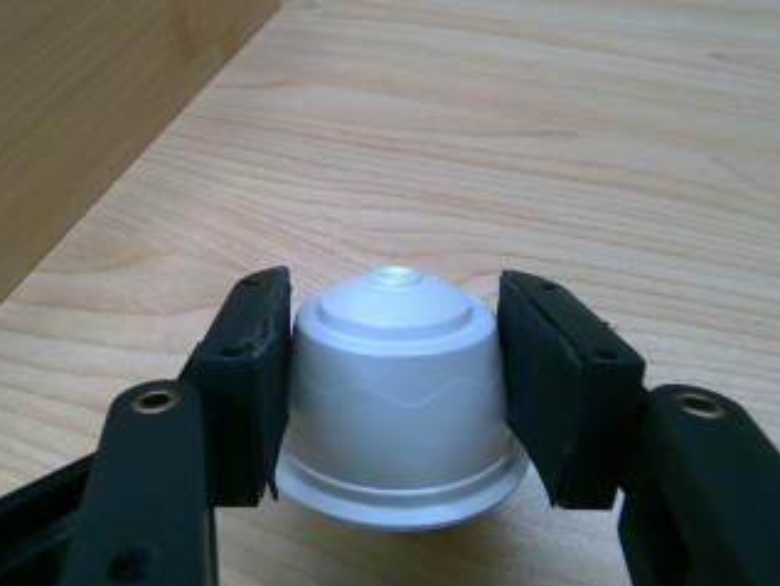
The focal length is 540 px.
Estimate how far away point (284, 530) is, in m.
0.12
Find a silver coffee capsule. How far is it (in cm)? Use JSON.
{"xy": [399, 395], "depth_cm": 7.5}
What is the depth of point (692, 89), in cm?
19.5
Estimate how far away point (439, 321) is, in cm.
7.9
